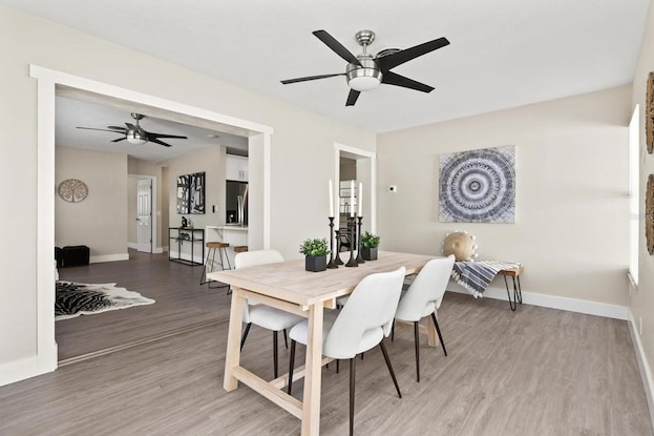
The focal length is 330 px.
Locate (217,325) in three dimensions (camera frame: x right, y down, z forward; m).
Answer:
(-1.09, 1.07, 3.34)

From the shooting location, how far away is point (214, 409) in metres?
1.90

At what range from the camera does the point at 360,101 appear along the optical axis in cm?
401

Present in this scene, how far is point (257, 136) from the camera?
12.7ft

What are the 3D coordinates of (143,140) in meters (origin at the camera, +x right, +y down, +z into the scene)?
(-2.76, -1.17, 5.00)

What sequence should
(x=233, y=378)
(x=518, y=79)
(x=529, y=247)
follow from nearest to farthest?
(x=233, y=378)
(x=518, y=79)
(x=529, y=247)

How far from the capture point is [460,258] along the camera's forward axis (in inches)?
173

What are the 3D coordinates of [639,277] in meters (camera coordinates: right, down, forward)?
(2.58, 0.49, 2.70)

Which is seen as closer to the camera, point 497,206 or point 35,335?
point 35,335

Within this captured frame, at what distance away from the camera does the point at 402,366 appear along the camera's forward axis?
8.08 ft

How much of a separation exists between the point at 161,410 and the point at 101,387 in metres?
0.56

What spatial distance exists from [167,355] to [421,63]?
327cm

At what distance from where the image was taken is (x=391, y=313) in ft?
6.23

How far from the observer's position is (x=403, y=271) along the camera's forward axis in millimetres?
1800

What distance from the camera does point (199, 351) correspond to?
2.70 metres

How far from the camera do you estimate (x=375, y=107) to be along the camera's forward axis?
4248mm

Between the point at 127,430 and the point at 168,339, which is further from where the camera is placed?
the point at 168,339

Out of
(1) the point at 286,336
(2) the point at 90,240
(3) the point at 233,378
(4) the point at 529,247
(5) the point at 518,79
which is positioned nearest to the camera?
(3) the point at 233,378

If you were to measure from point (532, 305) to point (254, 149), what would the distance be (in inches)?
153

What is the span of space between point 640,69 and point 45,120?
181 inches

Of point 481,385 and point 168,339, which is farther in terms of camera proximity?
point 168,339

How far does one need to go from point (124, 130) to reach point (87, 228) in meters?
3.43

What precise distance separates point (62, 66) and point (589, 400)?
4174mm
